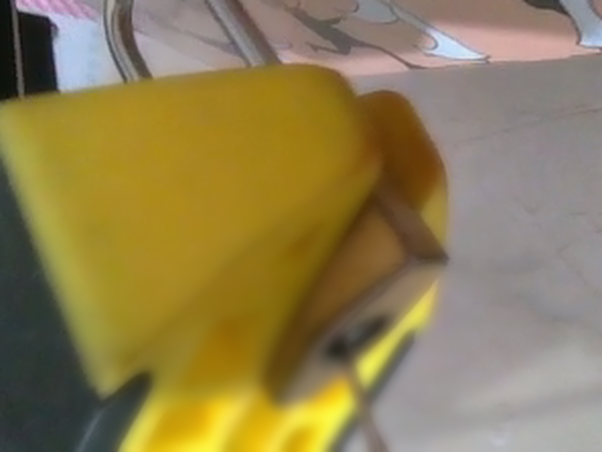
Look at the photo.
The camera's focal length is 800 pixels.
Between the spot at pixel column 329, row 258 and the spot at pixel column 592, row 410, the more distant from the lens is the spot at pixel column 592, row 410.
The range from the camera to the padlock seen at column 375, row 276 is 8.9 centimetres.
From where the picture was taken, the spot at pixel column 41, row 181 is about 8.6 centimetres away.
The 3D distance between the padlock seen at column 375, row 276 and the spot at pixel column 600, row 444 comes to 11.6 centimetres.
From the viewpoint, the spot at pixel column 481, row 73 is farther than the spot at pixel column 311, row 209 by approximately 13.9 centimetres.
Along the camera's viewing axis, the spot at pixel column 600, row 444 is 17.6 centimetres out.
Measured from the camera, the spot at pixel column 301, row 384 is 9.8 centimetres away.
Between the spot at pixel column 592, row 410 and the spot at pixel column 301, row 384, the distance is 10.8 centimetres.
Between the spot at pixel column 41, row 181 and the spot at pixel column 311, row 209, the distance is 2.8 centimetres.
